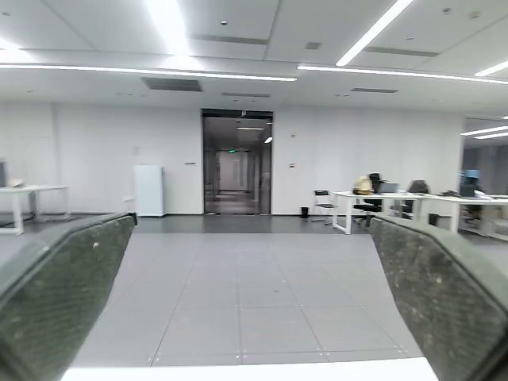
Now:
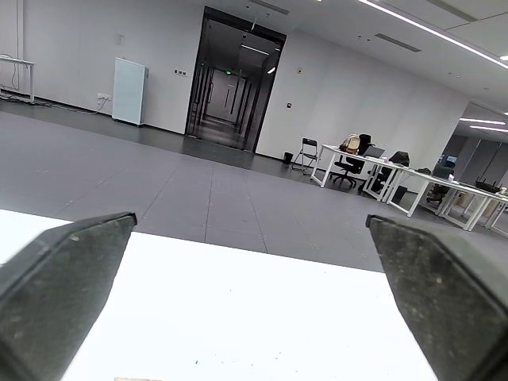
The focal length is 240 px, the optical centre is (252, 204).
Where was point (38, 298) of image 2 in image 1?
on the gripper
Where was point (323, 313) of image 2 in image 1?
out of view
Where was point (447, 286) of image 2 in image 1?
on the gripper
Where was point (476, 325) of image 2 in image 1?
on the gripper
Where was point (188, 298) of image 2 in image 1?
out of view
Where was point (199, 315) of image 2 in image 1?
out of view
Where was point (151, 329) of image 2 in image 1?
out of view
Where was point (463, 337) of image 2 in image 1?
on the gripper
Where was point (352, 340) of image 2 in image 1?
out of view
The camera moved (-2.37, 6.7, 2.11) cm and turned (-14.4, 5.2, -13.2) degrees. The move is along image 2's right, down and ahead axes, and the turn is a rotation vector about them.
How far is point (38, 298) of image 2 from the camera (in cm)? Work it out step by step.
Match in image 1: it moves with the camera, so can't triangulate
Estimated depth ≈ 5.2 cm
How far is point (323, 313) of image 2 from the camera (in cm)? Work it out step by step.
Match in image 1: out of view, so can't triangulate
Estimated depth ≈ 33.0 cm
